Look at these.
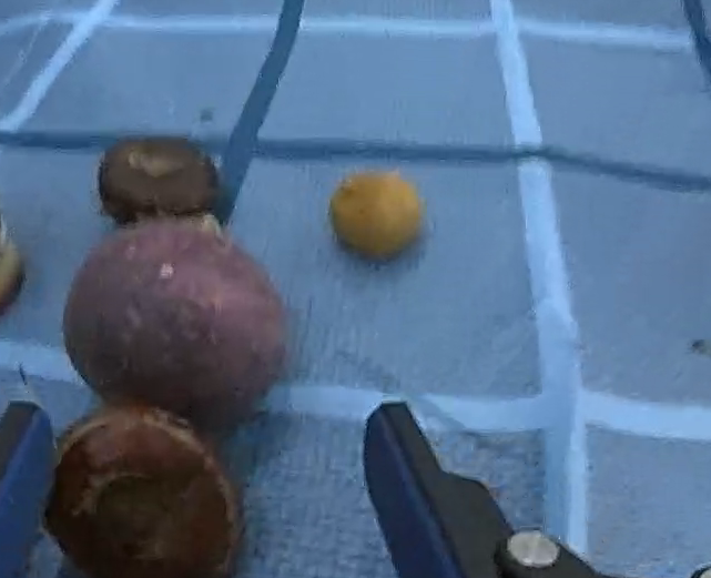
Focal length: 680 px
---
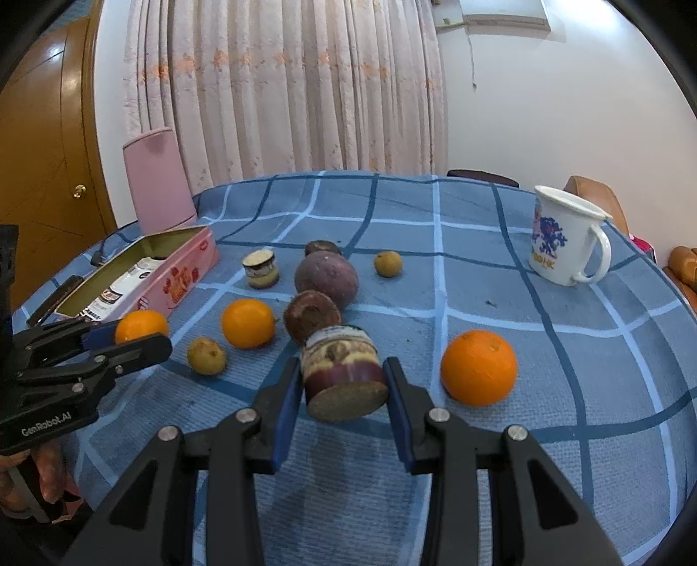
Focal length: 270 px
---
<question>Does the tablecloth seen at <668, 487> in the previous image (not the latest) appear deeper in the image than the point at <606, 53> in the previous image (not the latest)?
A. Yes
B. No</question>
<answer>B</answer>
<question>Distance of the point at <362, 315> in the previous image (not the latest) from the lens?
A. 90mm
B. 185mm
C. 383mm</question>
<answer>B</answer>
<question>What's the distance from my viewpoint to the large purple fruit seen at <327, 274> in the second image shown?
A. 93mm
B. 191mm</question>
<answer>B</answer>
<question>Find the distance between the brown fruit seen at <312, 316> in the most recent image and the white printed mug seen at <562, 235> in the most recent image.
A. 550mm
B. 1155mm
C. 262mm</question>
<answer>C</answer>
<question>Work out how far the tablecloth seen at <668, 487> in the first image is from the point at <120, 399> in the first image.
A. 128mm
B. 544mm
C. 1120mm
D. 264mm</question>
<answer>A</answer>
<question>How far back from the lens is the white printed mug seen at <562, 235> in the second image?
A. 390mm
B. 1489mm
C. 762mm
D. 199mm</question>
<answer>D</answer>
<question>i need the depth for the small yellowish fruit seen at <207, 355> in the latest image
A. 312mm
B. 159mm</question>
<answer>B</answer>
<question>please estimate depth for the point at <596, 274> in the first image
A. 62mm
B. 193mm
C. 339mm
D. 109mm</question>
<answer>B</answer>
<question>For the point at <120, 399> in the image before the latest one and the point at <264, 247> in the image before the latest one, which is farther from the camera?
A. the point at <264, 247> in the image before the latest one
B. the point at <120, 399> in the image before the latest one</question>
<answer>A</answer>
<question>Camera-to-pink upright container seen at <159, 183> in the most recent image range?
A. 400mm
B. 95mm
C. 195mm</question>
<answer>A</answer>
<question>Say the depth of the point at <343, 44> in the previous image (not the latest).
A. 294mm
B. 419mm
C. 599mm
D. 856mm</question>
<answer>A</answer>
